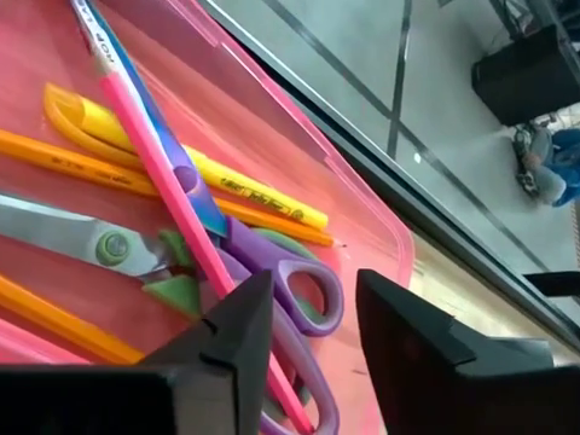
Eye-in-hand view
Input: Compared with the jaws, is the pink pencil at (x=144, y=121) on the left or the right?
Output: left
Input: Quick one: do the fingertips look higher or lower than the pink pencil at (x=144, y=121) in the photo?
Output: lower
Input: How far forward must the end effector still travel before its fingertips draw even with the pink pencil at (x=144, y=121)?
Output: 0.048m
